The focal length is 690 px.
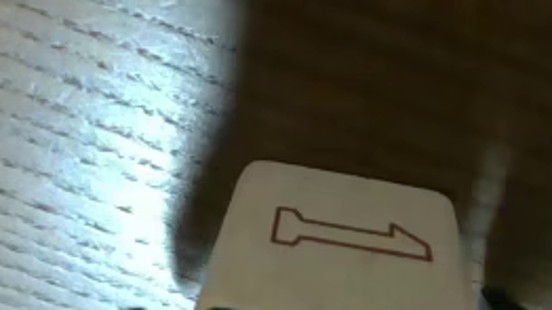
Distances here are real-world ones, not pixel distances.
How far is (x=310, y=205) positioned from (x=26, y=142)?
4.3 cm

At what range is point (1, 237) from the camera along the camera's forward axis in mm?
108

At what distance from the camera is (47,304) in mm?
113

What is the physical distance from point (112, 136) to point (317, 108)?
0.096 ft

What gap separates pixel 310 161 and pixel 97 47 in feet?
0.107

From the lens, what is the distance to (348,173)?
0.095 m

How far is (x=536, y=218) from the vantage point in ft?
0.312

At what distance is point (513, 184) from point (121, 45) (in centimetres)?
5.6

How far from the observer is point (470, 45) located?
85 mm

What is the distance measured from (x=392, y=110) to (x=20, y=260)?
6.3cm

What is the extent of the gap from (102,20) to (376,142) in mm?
40

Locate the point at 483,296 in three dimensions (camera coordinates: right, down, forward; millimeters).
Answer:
(28, 19, 92)

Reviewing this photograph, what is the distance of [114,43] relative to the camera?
0.091 meters

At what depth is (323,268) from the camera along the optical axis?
0.079 m

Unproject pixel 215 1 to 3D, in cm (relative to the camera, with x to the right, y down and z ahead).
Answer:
(-0.8, -2.0, 8.6)

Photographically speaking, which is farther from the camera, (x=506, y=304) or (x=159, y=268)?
(x=159, y=268)

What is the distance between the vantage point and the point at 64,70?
93mm

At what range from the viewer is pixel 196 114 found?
0.309 feet

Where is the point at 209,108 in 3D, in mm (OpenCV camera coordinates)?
(-9, -6, 93)
